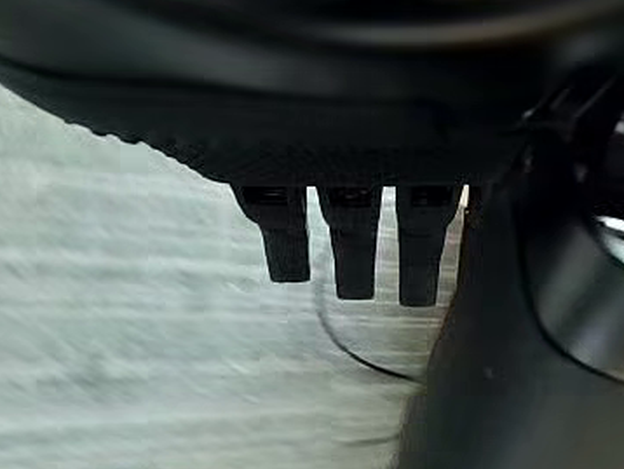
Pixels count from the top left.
Tell me if point column 290, row 398 is nearer to the camera than 30 centimeters. Yes or no?
no
Tell me if point column 468, row 326 is nearer to the camera than 16 centimeters. Yes or no?
yes
Tell me if point column 391, row 379 is nearer to the camera than 100 centimeters. Yes or no?
yes
Tell me if point column 129, row 447 is nearer to the camera than 20 centimeters. Yes or no?
no
